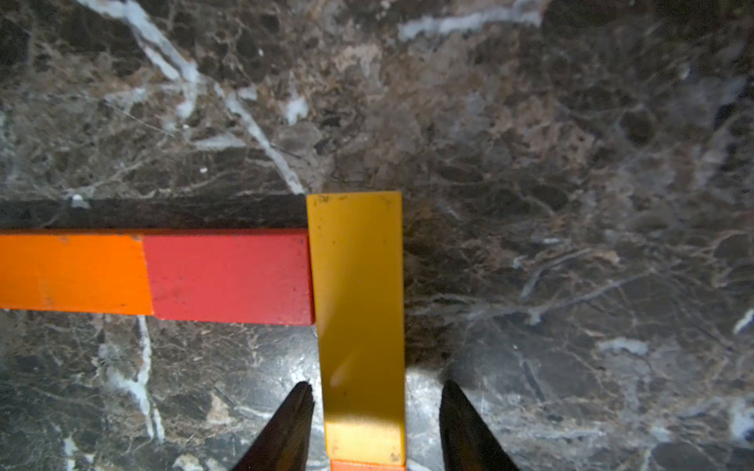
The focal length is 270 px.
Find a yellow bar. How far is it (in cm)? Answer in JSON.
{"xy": [357, 286], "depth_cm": 8.5}
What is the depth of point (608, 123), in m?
0.081
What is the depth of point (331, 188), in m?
0.095
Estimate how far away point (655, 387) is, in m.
0.093
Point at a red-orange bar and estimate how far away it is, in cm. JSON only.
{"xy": [228, 277], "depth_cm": 9.1}
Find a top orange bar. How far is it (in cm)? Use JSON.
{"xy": [73, 271], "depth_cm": 9.9}
